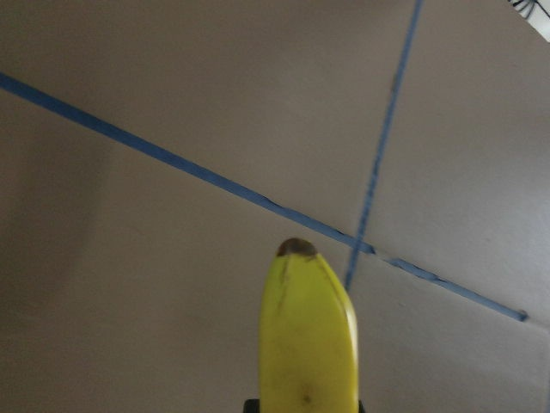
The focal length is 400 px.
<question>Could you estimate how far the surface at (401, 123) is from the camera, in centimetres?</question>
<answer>Roughly 44.7 cm from the viewpoint.</answer>
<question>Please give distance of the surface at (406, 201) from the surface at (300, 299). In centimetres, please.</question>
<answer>The distance is about 35.3 cm.</answer>
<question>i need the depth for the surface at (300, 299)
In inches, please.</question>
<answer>The camera is 4.9 in from the surface at (300, 299).</answer>
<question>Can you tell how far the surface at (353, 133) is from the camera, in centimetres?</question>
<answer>It's roughly 41.4 cm from the lens.</answer>
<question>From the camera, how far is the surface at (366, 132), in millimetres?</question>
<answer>The camera is 423 mm from the surface at (366, 132).</answer>
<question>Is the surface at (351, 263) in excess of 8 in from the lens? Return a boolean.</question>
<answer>True</answer>
